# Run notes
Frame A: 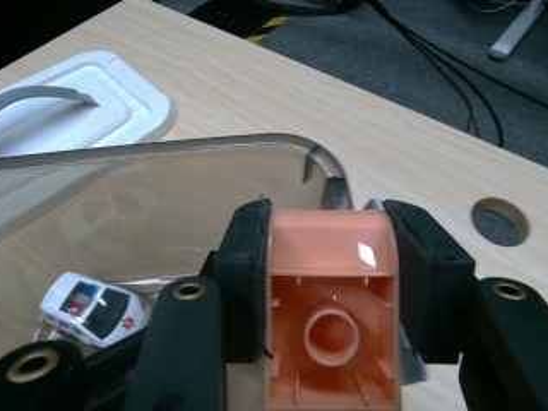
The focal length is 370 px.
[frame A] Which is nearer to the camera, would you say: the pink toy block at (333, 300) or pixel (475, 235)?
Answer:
the pink toy block at (333, 300)
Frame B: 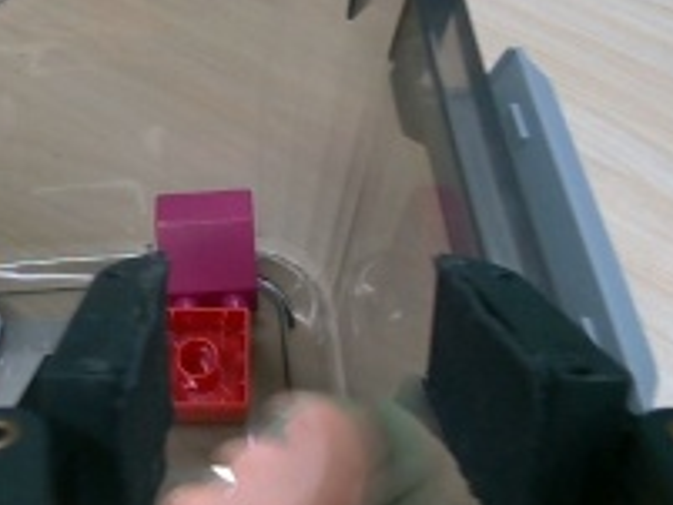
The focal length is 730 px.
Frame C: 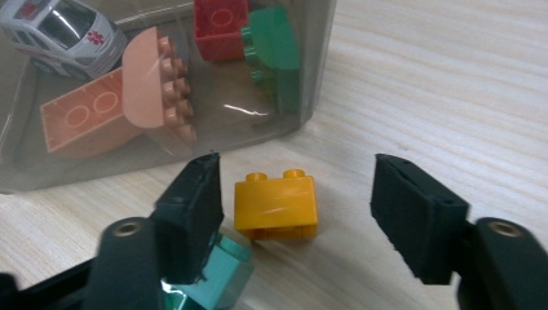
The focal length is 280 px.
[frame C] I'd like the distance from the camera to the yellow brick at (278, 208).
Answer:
The yellow brick at (278, 208) sits about 10.7 centimetres away.
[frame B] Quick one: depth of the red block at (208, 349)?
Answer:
About 22.1 centimetres.
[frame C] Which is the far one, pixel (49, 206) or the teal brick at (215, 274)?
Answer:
Farther: pixel (49, 206)
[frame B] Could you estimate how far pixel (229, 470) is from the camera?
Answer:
Pixel (229, 470) sits about 21.8 centimetres away.
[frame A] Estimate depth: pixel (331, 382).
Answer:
About 8.6 centimetres from the camera.
